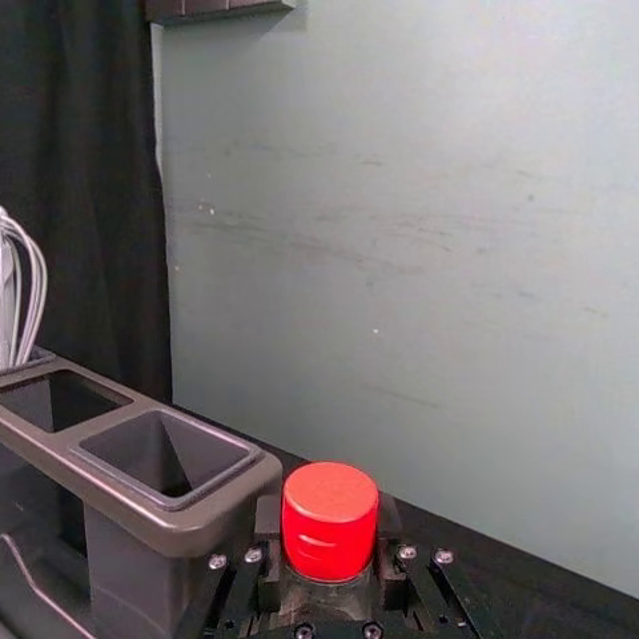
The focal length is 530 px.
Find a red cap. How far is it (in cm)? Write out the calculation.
Position in the image: (329, 513)
Endpoints: (330, 462), (330, 583)
Apparent size = 583 - 462 = 121 px
True size: about 3.0 cm
Distance from the camera = focal length * true size / apparent size = 530 * 3.0 / 121 = 13.1 cm
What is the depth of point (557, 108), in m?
0.574
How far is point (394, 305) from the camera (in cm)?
74.0
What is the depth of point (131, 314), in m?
0.964
